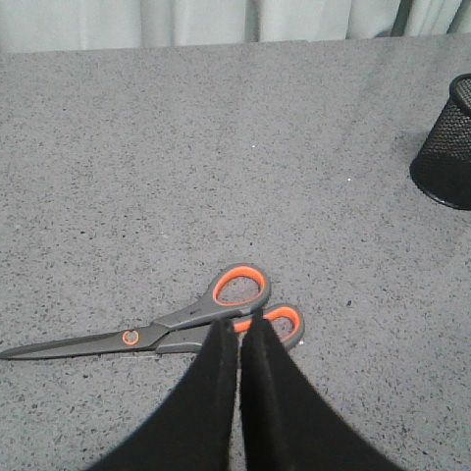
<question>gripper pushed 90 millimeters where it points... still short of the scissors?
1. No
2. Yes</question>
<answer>2</answer>
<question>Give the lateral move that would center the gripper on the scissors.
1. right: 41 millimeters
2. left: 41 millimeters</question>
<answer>2</answer>
